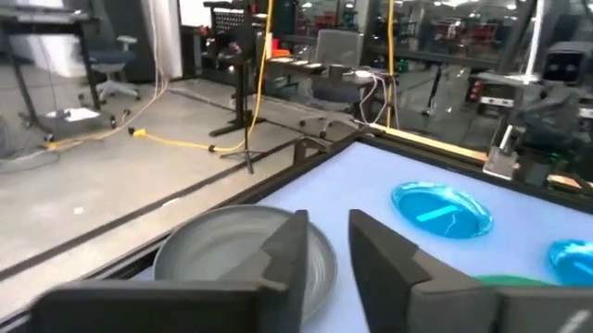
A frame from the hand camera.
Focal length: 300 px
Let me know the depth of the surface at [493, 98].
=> approx. 48.3 centimetres
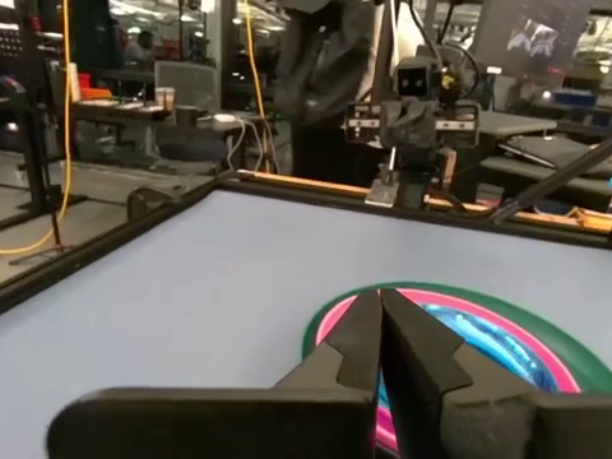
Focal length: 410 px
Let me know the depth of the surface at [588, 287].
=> approx. 52.5 centimetres
